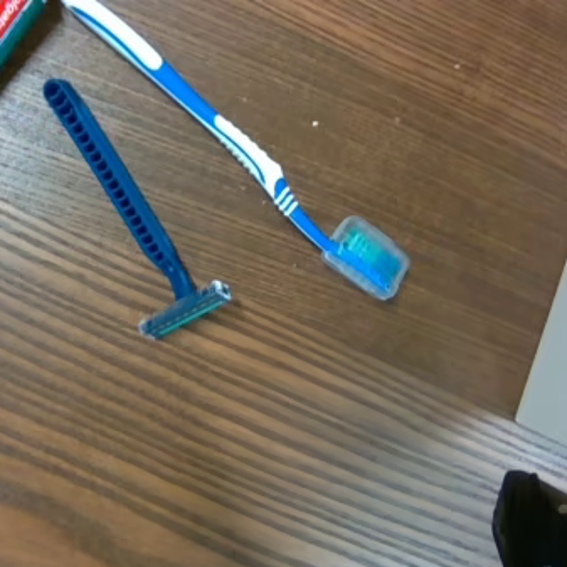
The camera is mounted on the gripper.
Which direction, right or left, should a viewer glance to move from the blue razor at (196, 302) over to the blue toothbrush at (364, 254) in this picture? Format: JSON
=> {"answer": "right"}
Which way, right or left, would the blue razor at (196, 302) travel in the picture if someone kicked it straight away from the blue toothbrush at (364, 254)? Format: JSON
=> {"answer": "left"}
